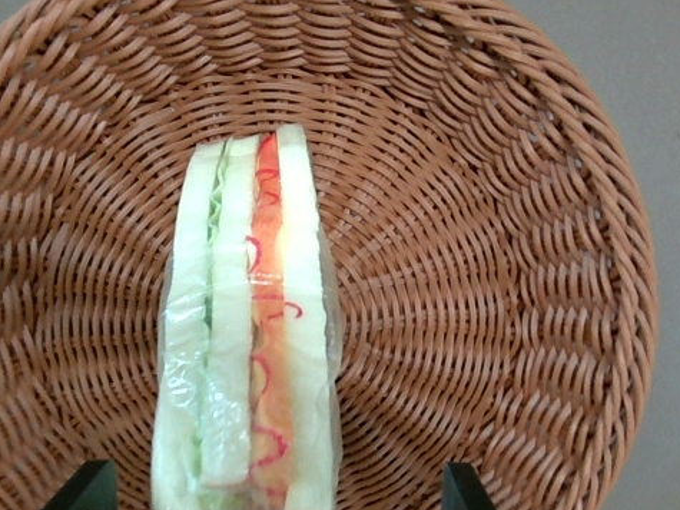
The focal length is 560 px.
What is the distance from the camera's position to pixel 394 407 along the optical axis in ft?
0.83

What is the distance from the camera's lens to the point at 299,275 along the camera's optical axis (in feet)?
0.57

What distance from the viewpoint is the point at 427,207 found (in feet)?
0.81

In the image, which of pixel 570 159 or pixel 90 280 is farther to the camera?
pixel 90 280

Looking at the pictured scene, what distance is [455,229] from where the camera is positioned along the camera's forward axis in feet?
0.82

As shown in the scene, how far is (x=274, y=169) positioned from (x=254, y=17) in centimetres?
6.5

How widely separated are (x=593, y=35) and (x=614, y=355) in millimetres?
150

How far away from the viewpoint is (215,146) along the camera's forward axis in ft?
0.70

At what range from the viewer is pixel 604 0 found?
10.44 inches

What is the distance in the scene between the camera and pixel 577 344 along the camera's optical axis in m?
0.23

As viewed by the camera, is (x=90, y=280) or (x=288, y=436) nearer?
(x=288, y=436)

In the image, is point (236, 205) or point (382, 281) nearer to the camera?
point (236, 205)

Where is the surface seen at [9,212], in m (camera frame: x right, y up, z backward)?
(-0.135, 0.017, -0.224)

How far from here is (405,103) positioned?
0.806 feet

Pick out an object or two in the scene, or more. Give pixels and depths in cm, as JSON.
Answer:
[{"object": "sandwich", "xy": [245, 357], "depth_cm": 15.7}]

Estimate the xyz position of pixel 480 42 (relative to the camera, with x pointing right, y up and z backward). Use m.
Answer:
(0.050, 0.076, -0.207)

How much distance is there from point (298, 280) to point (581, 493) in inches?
5.70

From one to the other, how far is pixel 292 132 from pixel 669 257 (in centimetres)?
19.4
